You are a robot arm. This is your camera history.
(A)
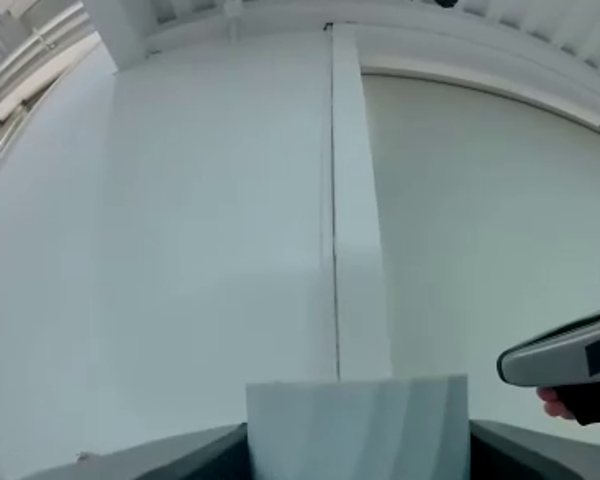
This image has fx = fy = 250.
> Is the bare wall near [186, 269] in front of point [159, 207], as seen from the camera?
yep
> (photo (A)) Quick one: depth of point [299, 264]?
0.504 meters
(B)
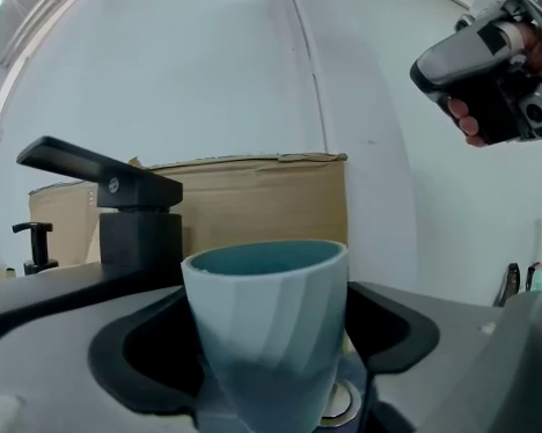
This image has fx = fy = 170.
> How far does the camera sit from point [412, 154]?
0.173 meters
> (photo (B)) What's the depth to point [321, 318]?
0.086 meters
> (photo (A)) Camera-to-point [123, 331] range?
0.494 meters
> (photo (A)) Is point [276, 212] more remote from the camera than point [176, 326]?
yep
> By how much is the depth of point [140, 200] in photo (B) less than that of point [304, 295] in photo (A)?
0.385 meters
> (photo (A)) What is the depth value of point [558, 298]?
0.537 meters
